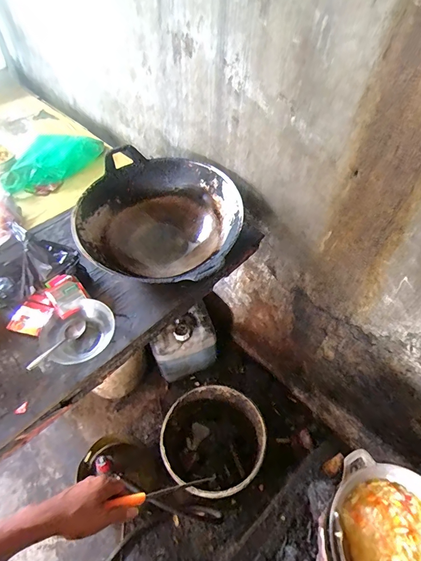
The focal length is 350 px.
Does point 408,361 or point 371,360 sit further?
point 371,360

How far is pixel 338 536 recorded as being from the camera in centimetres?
61.9

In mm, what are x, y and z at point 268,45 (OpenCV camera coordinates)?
(118, -475, 708)

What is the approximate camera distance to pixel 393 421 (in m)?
1.087

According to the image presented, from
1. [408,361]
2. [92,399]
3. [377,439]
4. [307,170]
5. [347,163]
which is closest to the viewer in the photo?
[347,163]

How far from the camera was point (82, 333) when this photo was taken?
0.818 meters

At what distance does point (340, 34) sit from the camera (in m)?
0.592

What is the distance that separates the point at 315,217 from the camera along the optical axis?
0.851 metres

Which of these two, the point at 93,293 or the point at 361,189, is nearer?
the point at 361,189

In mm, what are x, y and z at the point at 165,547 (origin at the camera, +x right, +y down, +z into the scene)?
(-147, 885, 1173)

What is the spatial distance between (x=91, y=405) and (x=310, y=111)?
4.151 feet

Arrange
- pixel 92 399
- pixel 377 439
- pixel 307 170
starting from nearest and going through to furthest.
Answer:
pixel 307 170 → pixel 377 439 → pixel 92 399

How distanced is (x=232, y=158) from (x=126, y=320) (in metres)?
0.511

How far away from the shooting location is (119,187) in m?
1.027

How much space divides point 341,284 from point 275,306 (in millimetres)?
314

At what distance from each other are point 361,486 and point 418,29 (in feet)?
2.719

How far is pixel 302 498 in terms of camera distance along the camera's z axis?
0.830 m

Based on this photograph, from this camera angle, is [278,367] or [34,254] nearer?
[34,254]

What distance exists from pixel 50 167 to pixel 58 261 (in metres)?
0.495

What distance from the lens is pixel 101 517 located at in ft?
1.617

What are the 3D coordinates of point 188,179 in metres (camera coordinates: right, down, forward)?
(-0.063, -0.297, 1.030)

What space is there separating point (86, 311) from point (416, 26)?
80.7 centimetres

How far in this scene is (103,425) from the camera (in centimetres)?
138.6
